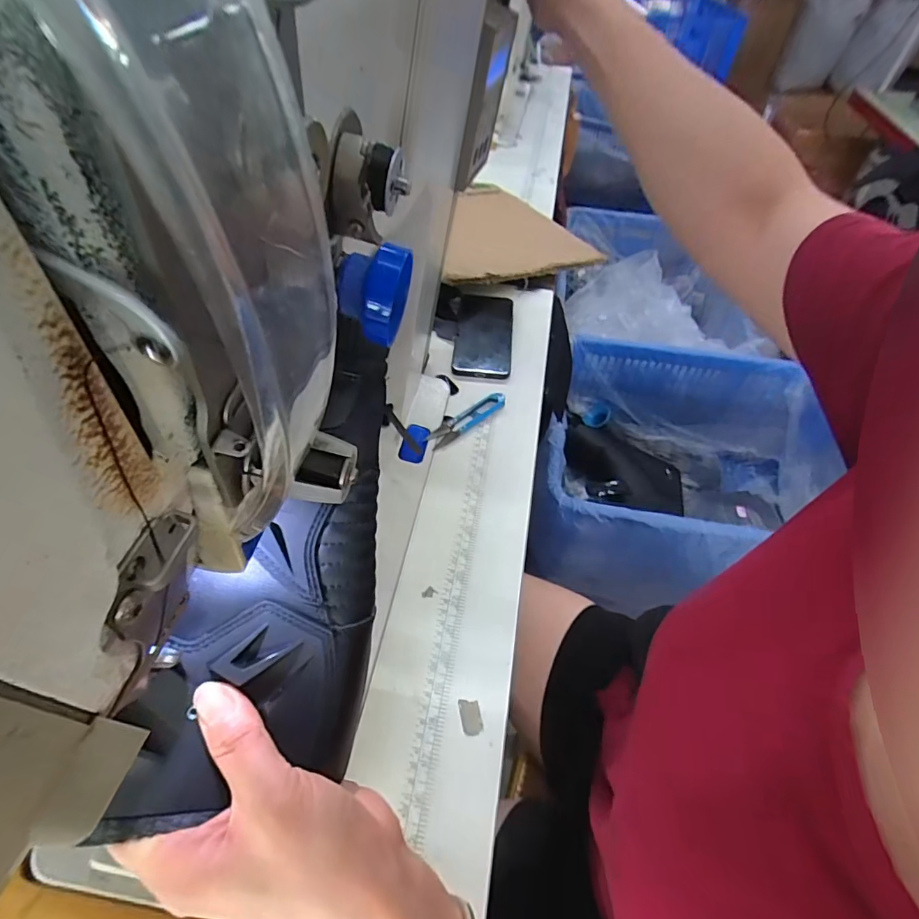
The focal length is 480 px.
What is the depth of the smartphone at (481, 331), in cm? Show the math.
Opposite edges: (481, 294), (481, 378)
Actual span across the line of sight ~ 11.8 cm
Apparent span = 378 - 294 = 84 px
Distance from the camera = focal length * actual span / apparent span = 480 * 11.8 / 84 = 67.4 cm
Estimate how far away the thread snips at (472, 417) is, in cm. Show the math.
Opposite edges: (429, 440), (505, 396)
Actual span across the line of sight ~ 10.5 cm
Apparent span = sqrt((505 - 429)**2 + (440 - 396)**2) = 88 px
Distance from the camera = focal length * actual span / apparent span = 480 * 10.5 / 88 = 57.3 cm
